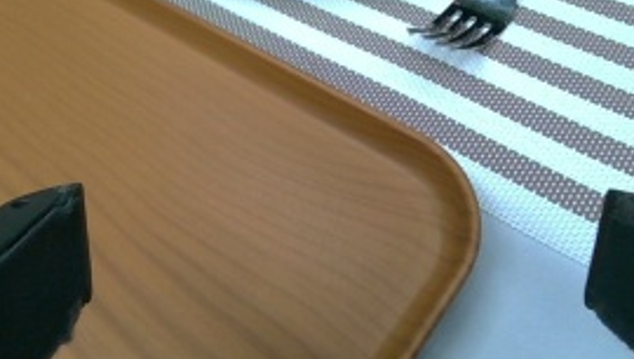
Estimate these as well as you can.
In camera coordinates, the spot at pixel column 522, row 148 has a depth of 6.8 inches.
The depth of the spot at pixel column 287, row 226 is 6.1 inches.
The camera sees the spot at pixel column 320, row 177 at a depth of 6.5 inches.
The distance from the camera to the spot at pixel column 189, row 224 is 6.2 inches.
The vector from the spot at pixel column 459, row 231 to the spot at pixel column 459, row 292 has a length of 0.7 inches.
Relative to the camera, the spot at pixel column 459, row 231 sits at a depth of 5.8 inches.
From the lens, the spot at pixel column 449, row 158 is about 6.1 inches away.
